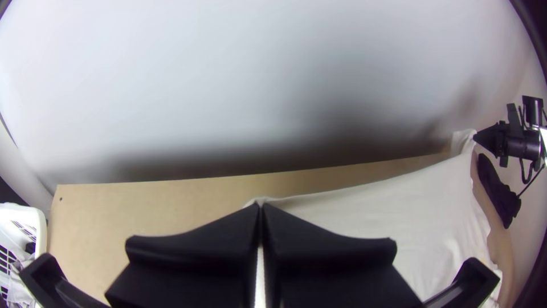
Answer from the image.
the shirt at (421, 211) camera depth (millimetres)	237
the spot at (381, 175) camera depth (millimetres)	278
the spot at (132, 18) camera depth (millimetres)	156
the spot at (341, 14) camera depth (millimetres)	195
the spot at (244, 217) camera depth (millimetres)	81
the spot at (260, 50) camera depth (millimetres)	230
